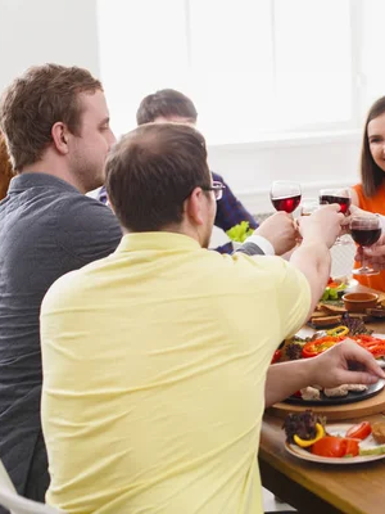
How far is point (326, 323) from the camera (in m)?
2.990
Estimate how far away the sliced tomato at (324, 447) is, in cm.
194.0
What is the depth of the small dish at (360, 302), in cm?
313.5
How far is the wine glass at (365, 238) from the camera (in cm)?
287.9
